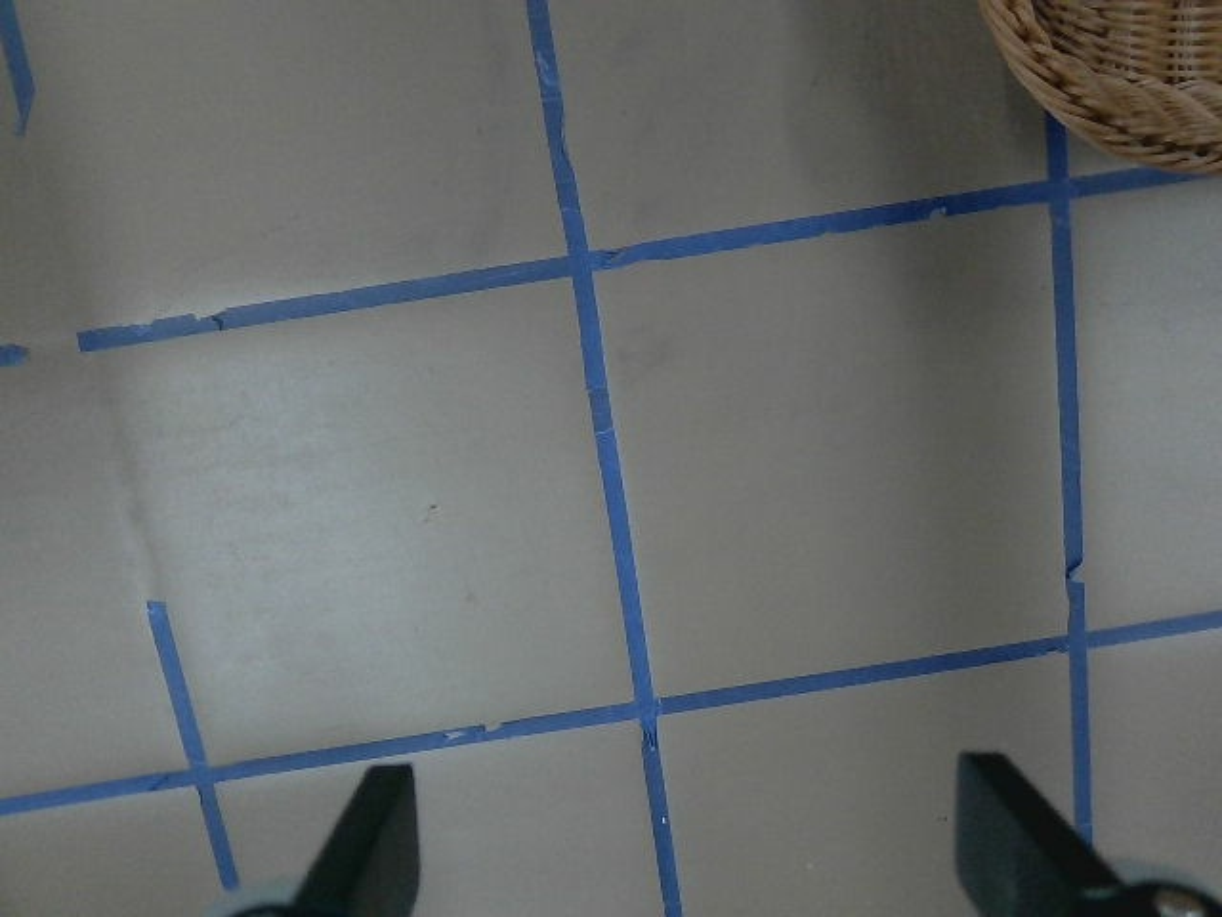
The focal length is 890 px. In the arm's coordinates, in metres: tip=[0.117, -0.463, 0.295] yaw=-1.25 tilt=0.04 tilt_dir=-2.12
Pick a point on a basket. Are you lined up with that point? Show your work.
Basket: pixel (1127, 71)
Spot straight below the gripper: (626, 491)
Gap right in the image ≈ 0.234 m
Gap up in the image ≈ 0.195 m
Image right, in the arm's axes = (cos(yaw), sin(yaw)) = (cos(-1.25), sin(-1.25)) = (0.315, -0.949)
Image up, in the arm's axes = (-sin(yaw), cos(yaw)) = (0.949, 0.315)
Move = gap right * image right + gap up * image up = 0.234 * (0.315, -0.949) + 0.195 * (0.949, 0.315) = (0.259, -0.161) m
New position = tip + move = (0.117, -0.463) + (0.259, -0.161) = (0.376, -0.624) m
Distance to move = sqrt(0.259^2 + (-0.161)^2) = 0.305 m
Lined up (within 0.02 m)? 0.305 >= 0.02, so no
